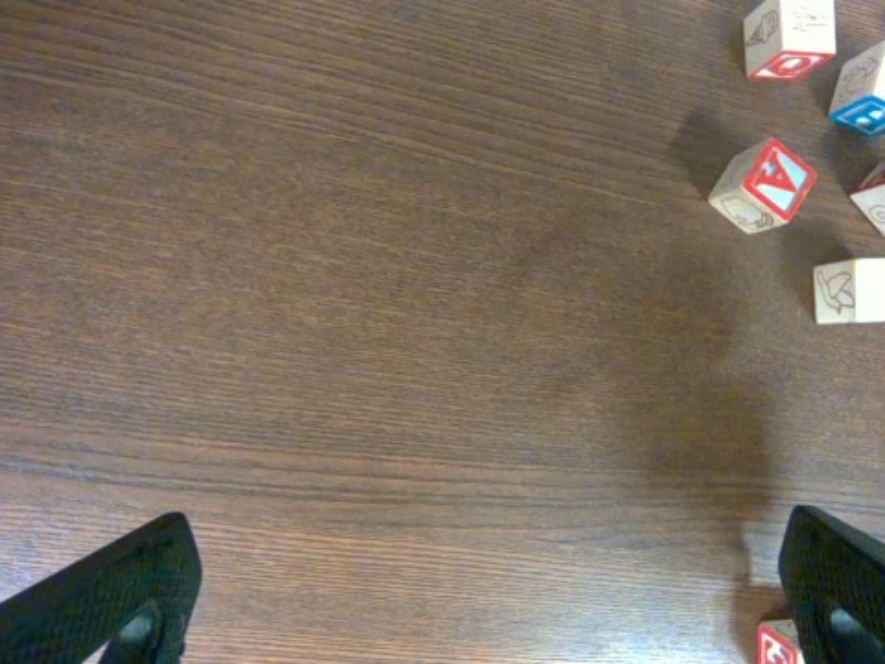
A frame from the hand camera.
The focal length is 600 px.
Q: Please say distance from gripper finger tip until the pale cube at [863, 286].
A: 266 mm
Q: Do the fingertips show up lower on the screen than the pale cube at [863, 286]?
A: yes
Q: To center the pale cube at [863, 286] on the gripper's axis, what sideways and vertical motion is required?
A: right: 177 mm and down: 33 mm
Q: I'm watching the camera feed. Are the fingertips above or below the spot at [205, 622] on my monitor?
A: above
